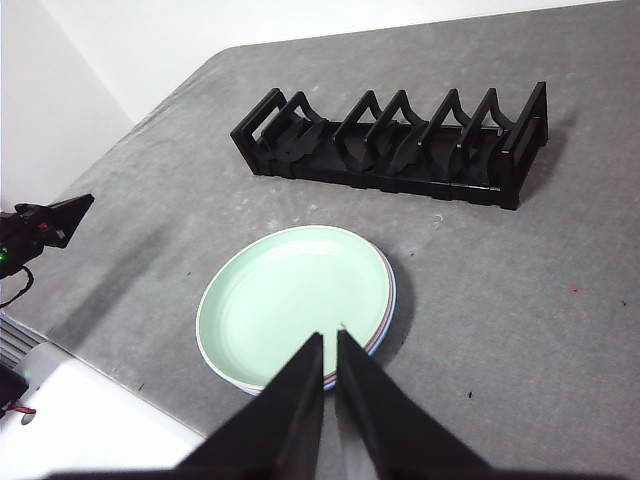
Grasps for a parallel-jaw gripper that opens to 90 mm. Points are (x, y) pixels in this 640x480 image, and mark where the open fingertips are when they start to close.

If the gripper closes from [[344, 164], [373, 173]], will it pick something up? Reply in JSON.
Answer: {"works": false, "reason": "misses"}

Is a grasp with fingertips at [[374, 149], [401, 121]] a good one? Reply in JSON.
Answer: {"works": false, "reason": "too_narrow"}

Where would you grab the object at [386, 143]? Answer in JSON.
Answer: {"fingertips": [[361, 151], [390, 155]]}

